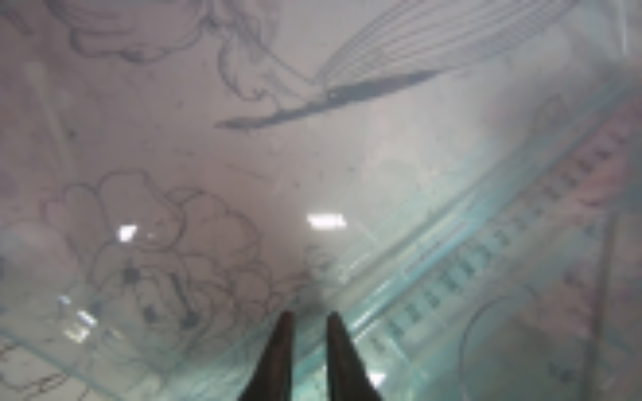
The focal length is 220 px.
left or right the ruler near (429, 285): right
